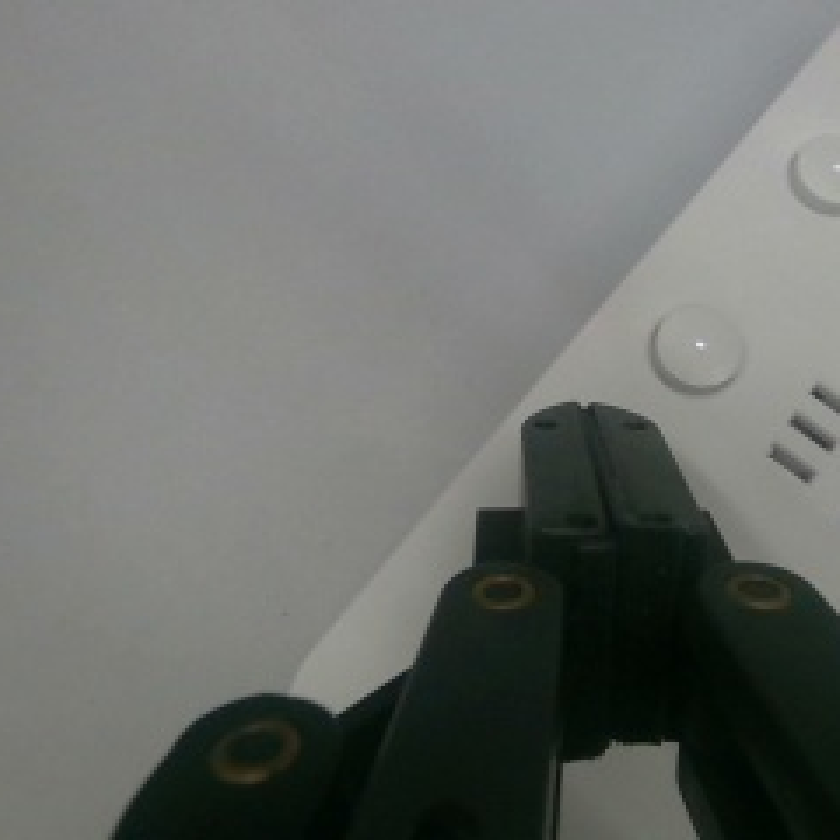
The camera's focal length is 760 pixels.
After spinning the image a full circle, would the round button at (x=694, y=348) lie right or left of centre?
[A] left [B] right

B

Which side of centre, left or right, is the only one the round button at (x=694, y=348) is absent from?
[A] left [B] right

A

